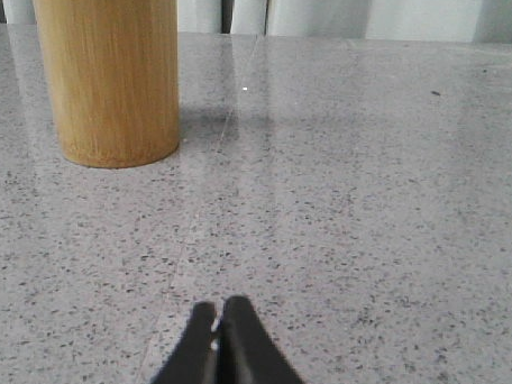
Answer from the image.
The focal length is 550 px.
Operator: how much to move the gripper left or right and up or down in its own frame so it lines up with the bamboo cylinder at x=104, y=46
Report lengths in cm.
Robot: 6.7 centimetres to the left, 3.8 centimetres up
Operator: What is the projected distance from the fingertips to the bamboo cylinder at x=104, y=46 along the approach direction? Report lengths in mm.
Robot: 211 millimetres
